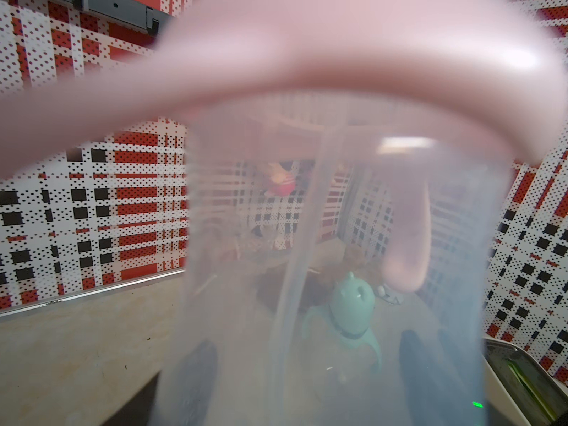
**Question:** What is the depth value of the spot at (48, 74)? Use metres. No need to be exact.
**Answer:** 0.38 m

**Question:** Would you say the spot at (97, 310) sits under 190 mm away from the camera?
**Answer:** Nope

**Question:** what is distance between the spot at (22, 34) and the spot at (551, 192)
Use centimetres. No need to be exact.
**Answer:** 98 cm

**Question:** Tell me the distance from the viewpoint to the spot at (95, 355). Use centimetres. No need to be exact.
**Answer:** 38 cm

